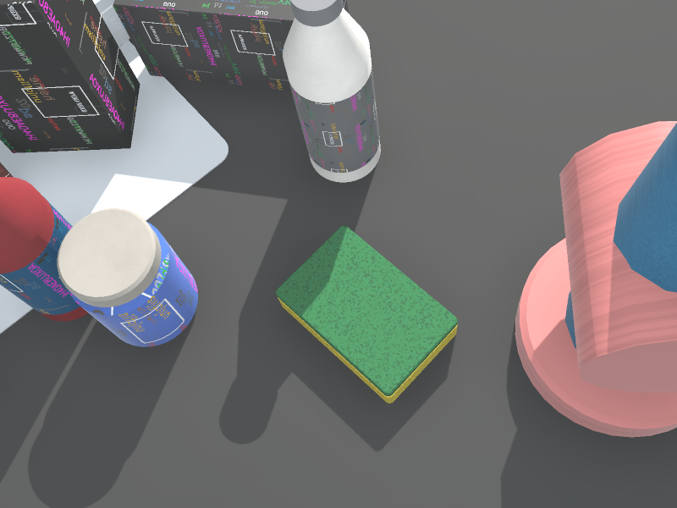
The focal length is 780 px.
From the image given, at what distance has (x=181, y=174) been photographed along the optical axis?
607 millimetres

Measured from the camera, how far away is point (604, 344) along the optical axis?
1.210 feet

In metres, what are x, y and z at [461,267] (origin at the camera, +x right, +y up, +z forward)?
(0.088, -0.009, 0.553)

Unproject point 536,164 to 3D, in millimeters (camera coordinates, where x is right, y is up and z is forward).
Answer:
(147, 67, 579)

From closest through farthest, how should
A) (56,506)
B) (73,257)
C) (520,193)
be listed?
(73,257) < (56,506) < (520,193)

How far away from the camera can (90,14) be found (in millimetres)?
551

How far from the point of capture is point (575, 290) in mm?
403

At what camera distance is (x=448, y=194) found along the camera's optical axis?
57.7cm

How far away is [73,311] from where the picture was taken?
0.56 m

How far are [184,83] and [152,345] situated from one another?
0.23m

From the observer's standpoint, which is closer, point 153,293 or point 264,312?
point 153,293

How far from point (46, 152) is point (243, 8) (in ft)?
0.68

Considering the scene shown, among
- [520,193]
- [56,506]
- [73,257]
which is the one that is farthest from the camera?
[520,193]

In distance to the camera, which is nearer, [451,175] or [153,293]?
[153,293]

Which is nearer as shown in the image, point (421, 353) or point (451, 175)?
point (421, 353)

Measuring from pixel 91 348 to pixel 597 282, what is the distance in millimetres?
356

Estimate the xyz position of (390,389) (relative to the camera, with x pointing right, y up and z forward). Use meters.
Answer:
(0.033, -0.087, 0.496)

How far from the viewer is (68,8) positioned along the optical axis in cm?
51.5

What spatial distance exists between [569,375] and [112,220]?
30.1 centimetres

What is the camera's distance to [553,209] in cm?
56.3

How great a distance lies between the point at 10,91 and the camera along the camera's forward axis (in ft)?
1.81

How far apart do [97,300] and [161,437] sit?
0.11m

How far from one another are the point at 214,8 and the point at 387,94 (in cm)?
14.9
